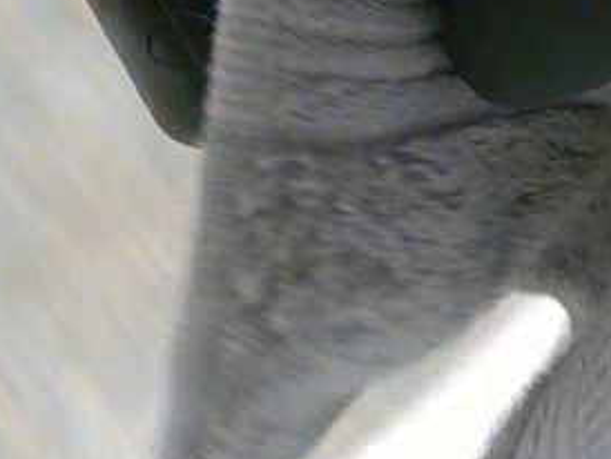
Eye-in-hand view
distance from point (x=36, y=448) to point (x=5, y=181), in cm? Tell me briefly.
The straight-line distance between point (x=36, y=448) and point (x=5, y=181) is 18.9 cm.
Let me know the depth of point (x=36, y=448). Answer in cm. Tell me briefly.
Point (x=36, y=448) is at a depth of 66.7 cm.
Give me the depth of point (x=1, y=16). Answer in cm. Tell me briefly.
In camera coordinates, point (x=1, y=16) has a depth of 64.0 cm.
Find the distance between point (x=83, y=190) and the camera. Answer in cm. Answer in a sentence.
From where the picture was taken, point (x=83, y=190) is about 65.4 cm away.
Estimate depth: point (x=5, y=181). Answer in cm. Tell me briefly.
The photo places point (x=5, y=181) at a depth of 65.0 cm.
Guess how far point (x=68, y=85) is from the lens. Answer in cm. Answer in a sentence.
Relative to the camera, point (x=68, y=85) sits at a depth of 64.7 cm.
